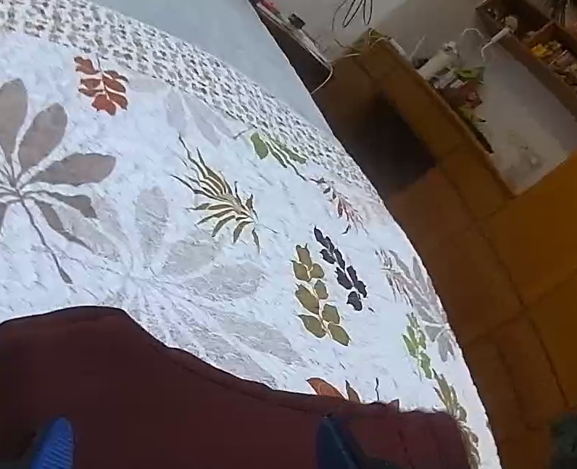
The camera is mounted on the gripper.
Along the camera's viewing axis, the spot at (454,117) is 1836 mm out.
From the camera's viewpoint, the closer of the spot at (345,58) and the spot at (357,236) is the spot at (357,236).
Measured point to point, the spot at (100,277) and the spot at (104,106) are 176 mm apart.
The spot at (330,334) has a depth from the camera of 366 mm.
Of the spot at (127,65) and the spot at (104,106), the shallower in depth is the spot at (104,106).
